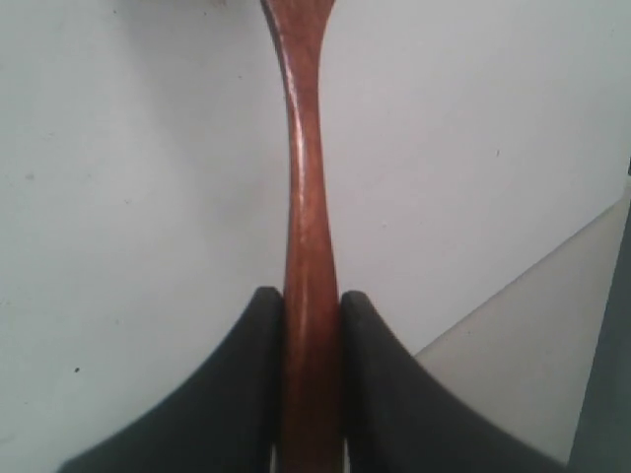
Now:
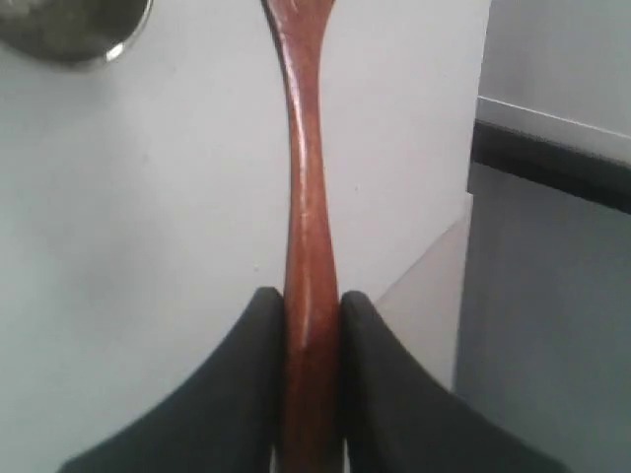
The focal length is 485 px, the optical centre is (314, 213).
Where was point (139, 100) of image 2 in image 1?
hidden
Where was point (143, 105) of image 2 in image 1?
hidden
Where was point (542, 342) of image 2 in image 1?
out of view
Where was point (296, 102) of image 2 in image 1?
moved
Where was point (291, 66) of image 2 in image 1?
moved
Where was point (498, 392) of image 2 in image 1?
out of view
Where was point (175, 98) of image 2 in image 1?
hidden
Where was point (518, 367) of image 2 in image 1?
out of view
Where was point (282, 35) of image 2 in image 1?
moved
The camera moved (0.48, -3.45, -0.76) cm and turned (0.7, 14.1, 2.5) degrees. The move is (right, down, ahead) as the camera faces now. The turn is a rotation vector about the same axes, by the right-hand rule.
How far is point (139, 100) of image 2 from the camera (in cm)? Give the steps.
Same point in image 1: hidden, so can't triangulate
Depth by eye ≈ 28.1 cm
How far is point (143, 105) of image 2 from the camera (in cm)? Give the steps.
Same point in image 1: hidden, so can't triangulate
Depth by eye ≈ 28.4 cm
